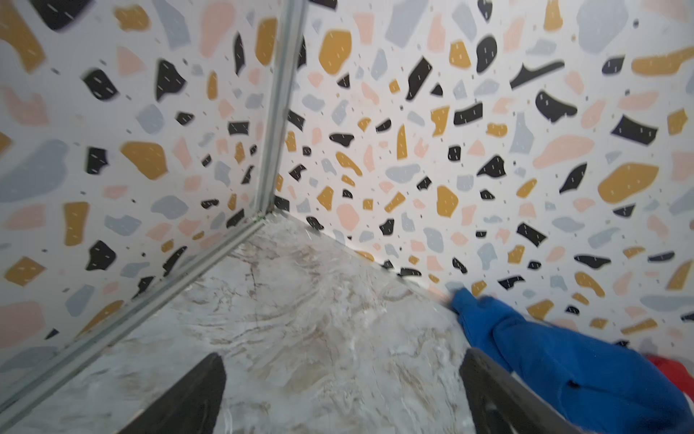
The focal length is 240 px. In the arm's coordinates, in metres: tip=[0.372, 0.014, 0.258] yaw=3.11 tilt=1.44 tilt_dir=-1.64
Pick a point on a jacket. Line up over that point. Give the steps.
Jacket: pixel (563, 368)
Going straight down, the gripper lands: below the image
Error right in the image ≈ 0.387 m
Error up in the image ≈ 0.129 m
Image right, in the arm's axes = (cos(yaw), sin(yaw)) = (cos(3.11), sin(3.11)) = (-1.000, 0.032)
Image up, in the arm's axes = (-sin(yaw), cos(yaw)) = (-0.032, -1.000)
Move = error right × image right + error up × image up = 0.387 × (-1.000, 0.032) + 0.129 × (-0.032, -1.000) = (-0.391, -0.117) m
Goal = tip + move = (0.372, 0.014) + (-0.391, -0.117) = (-0.019, -0.103) m
Distance to move = √((-0.391)² + (-0.117)²) = 0.408 m
Lined up already (within 0.02 m)? 0.408 ≥ 0.02, so no
